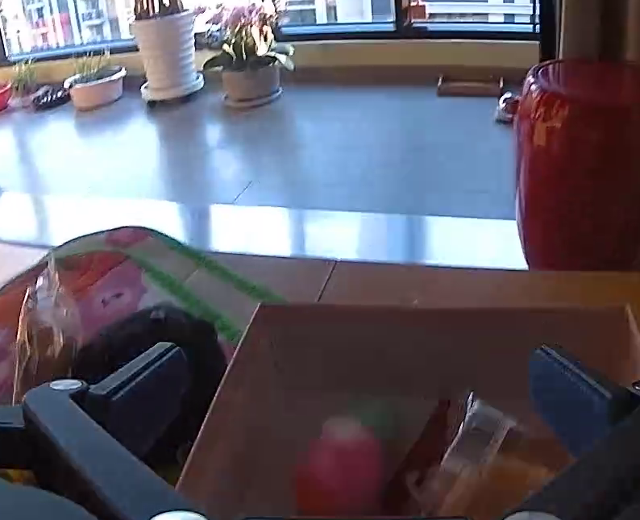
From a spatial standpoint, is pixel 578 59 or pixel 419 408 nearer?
pixel 419 408

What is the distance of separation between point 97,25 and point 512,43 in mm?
2193

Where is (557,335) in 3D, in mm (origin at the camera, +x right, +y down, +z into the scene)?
(116, 39, 279)

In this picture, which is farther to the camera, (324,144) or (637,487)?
(324,144)

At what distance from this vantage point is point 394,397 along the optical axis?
1.004 ft

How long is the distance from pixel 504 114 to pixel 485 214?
0.69 metres

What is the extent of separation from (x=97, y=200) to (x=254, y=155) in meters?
0.56

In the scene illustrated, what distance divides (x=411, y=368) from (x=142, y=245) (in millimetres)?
291

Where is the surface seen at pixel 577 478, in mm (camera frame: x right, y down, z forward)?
(31, 28, 67)

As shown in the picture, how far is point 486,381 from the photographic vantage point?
0.30 m

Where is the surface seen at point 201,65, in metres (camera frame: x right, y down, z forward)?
(-0.569, -0.905, 2.697)

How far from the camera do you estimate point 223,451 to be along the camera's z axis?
0.831 ft

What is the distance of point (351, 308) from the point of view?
0.964 ft

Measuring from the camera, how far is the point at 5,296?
1.503 ft

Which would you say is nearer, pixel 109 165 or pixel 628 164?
pixel 628 164

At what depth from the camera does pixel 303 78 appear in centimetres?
266.7

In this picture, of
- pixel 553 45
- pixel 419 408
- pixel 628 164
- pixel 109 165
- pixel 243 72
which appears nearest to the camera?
pixel 419 408

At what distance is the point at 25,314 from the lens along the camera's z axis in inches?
10.89

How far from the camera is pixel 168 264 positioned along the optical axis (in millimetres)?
472

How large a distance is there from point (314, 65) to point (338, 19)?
0.844 feet

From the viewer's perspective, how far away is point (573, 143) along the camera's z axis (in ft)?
2.40

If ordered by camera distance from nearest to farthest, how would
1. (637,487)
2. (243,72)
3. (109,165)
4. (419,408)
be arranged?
(637,487) < (419,408) < (109,165) < (243,72)

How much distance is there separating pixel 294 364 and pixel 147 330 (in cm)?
7.8
